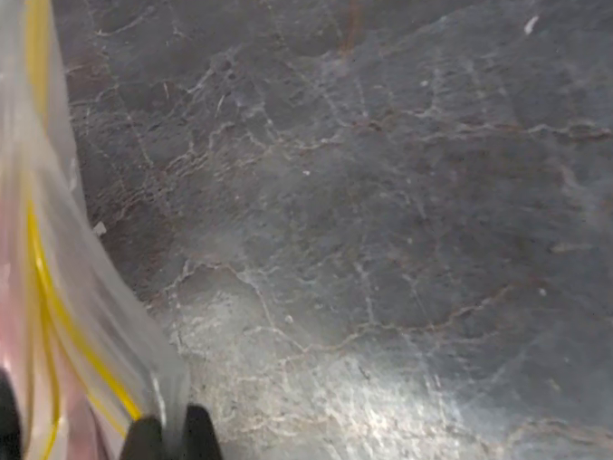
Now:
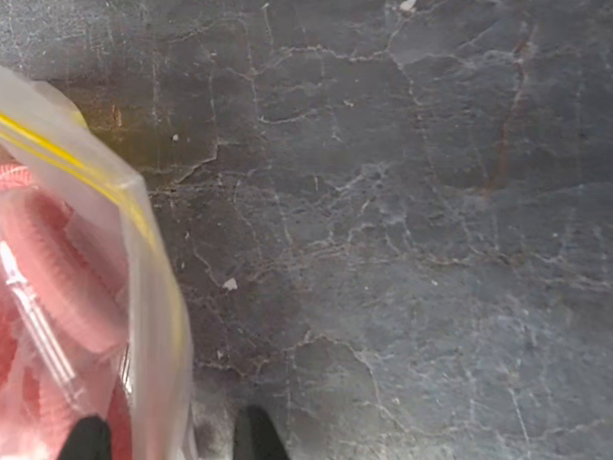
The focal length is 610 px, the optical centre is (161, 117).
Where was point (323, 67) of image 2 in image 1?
out of view
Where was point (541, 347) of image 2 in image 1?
[431, 218]
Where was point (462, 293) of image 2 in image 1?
[337, 177]
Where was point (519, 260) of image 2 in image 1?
[391, 123]
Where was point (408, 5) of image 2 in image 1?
out of view
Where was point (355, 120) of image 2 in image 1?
[195, 8]
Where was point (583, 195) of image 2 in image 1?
[447, 28]
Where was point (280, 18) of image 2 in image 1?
out of view
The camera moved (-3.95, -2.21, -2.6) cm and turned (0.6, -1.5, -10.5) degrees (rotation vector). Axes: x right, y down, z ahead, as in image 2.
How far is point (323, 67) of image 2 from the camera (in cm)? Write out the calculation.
In image 1: out of view, so can't triangulate
Depth by eye ≈ 18.1 cm
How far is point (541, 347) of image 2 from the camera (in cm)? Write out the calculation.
In image 1: (431, 218)
Lens distortion: small, but non-square pixels can throw off triangulation
Depth by eye ≈ 15.1 cm
